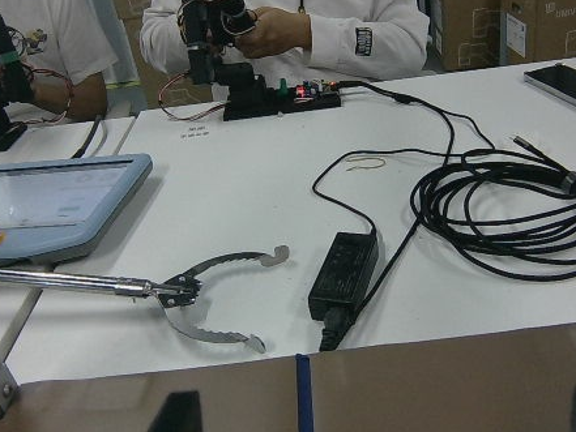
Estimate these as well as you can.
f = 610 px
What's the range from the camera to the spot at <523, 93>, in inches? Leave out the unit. 36.6
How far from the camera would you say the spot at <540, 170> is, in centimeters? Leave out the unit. 71.5
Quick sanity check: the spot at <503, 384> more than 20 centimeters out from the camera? Yes.
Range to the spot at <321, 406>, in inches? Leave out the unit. 16.4
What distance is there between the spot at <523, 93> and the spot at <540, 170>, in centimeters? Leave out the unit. 26.4
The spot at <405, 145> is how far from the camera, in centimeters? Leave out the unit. 84.9
